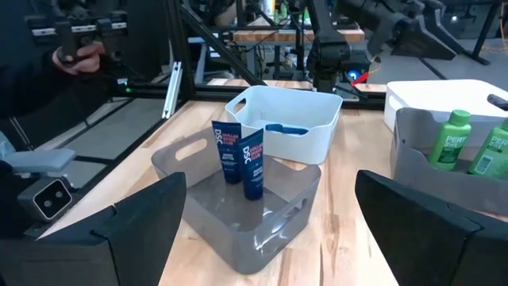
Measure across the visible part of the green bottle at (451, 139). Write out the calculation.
Actual size ≈ 3.6 cm
Edge pixels: (439, 134), (462, 145)
Size in the image = √((462 - 439)² + (145 - 134)²) = 25 px
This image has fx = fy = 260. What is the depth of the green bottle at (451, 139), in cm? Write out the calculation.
Distance = focal length × actual size / size in the image = 260 × 3.6 / 25 = 37.4 cm
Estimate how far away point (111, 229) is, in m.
0.062
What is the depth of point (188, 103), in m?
0.704
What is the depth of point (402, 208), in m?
0.083
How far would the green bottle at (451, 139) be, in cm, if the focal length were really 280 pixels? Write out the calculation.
Distance = focal length × actual size / size in the image = 280 × 3.6 / 25 = 40.3 cm
